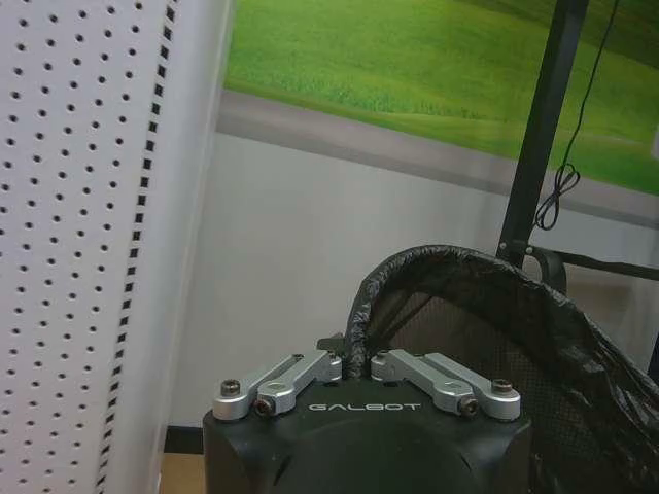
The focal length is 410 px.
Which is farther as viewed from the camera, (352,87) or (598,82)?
(598,82)

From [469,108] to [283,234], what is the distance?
50.0cm

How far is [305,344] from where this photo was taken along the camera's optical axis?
90.3 cm

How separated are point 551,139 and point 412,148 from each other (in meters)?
0.274

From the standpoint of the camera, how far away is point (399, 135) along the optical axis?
34.58 inches

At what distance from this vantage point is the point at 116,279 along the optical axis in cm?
31.2

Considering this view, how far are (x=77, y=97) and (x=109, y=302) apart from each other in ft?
0.499

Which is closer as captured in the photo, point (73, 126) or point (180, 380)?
point (73, 126)

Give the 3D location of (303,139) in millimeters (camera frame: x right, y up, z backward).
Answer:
(-58, 233, -837)

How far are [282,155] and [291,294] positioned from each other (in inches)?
11.60

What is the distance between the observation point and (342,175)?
34.07 inches

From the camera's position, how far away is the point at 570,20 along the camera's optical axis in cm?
77.4

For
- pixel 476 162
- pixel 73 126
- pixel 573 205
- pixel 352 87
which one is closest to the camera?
pixel 73 126

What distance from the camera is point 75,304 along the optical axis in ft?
1.009

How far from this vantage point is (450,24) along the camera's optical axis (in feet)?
2.845

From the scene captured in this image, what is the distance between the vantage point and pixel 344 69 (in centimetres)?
83.4

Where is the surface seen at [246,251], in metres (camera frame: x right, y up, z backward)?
(-0.176, 0.001, -0.846)

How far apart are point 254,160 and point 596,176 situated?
2.740 feet

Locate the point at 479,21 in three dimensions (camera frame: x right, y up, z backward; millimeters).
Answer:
(324, 506, -880)

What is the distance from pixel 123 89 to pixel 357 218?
2.070 ft

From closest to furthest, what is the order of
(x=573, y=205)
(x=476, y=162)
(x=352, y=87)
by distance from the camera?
(x=352, y=87)
(x=476, y=162)
(x=573, y=205)

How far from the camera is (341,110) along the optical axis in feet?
2.771
